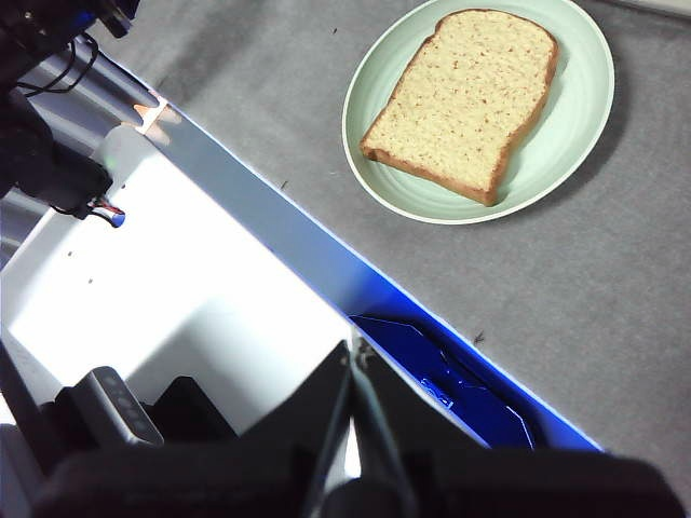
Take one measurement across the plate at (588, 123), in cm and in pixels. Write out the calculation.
Physical span ≈ 20.0 cm
Edge pixels: (342, 112), (609, 112)
Apparent span = 609 - 342 = 267 px
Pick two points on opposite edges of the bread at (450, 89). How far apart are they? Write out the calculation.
Physical span ≈ 11.0 cm
Edge pixels: (406, 67), (530, 130)
Apparent span = √((530 - 406)² + (130 - 67)²) = 139 px
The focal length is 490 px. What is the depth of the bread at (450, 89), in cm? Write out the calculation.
Depth = focal length × physical span / apparent span = 490 × 11.0 / 139 = 38.8 cm
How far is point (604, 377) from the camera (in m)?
0.30
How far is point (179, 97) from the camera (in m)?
0.51
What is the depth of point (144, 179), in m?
0.50
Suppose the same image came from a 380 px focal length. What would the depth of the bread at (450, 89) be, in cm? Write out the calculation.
Depth = focal length × physical span / apparent span = 380 × 11.0 / 139 = 30.1 cm
